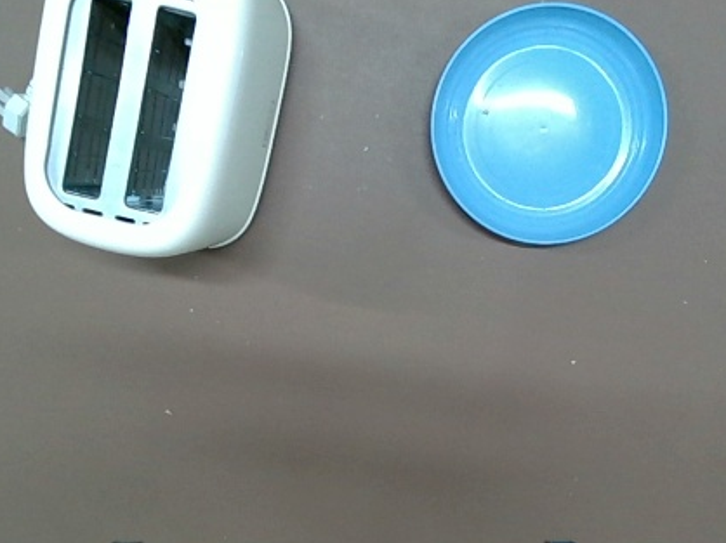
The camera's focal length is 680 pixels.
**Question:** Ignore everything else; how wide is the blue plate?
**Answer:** 19.6 centimetres

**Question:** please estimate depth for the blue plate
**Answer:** 57.6 centimetres

